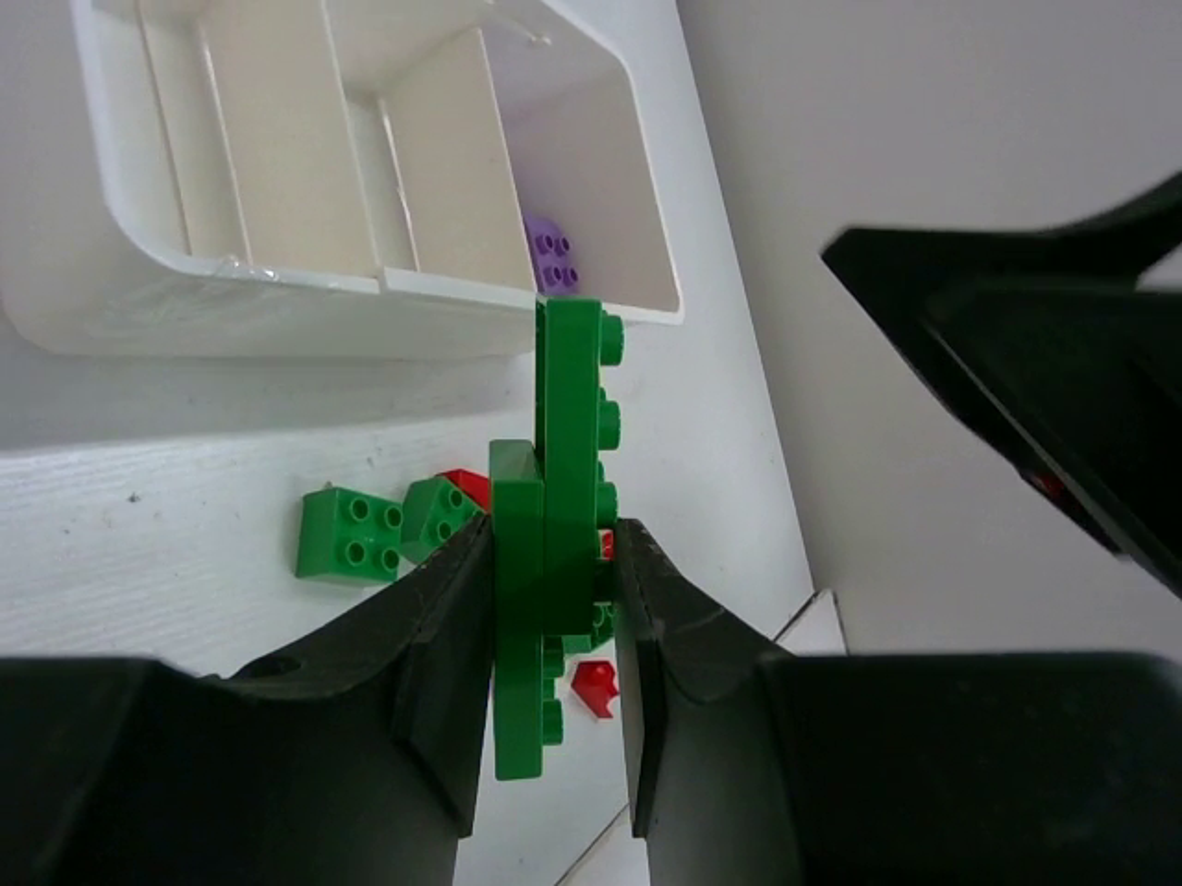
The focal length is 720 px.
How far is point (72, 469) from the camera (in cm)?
20.5
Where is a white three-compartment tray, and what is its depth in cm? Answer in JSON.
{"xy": [241, 176], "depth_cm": 25.7}
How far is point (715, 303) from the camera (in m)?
0.678
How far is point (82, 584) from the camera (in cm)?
20.1
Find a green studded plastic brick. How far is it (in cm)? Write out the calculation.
Position in the image: (351, 530)
Edge pixels: (301, 530), (399, 541)
Apparent size = sqrt((399 - 301)^2 + (541 - 530)^2) = 99 px
Real size ≈ 3.5 cm
Depth = focal length * real size / apparent size = 720 * 3.5 / 99 = 25.5 cm
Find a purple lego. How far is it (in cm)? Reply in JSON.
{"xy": [556, 275], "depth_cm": 36.0}
